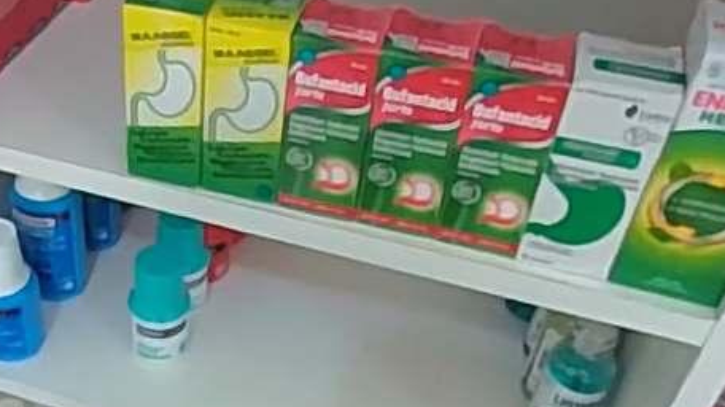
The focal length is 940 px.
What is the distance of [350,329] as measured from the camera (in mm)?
754

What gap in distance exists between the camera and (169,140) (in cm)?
49.8

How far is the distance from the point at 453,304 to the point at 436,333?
28 mm

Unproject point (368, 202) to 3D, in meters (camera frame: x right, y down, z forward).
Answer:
(0.001, 0.000, 0.501)

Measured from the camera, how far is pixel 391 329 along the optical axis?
0.757 meters

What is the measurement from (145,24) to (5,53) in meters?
0.174

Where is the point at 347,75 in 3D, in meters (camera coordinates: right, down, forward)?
(-0.009, -0.061, 0.459)

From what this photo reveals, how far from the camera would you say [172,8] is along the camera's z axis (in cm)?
45.8

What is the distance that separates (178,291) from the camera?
2.163ft

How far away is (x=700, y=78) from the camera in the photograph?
43.2 centimetres

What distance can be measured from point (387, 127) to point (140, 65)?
130mm

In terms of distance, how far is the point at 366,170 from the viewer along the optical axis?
48.9 cm

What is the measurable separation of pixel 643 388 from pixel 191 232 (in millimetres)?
326

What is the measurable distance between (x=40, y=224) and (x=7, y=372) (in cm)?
12.0

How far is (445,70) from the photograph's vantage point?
0.452 m

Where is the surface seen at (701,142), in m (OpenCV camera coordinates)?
(0.146, -0.026, 0.449)

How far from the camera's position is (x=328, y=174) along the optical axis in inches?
19.50

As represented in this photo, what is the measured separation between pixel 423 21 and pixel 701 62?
0.407 feet
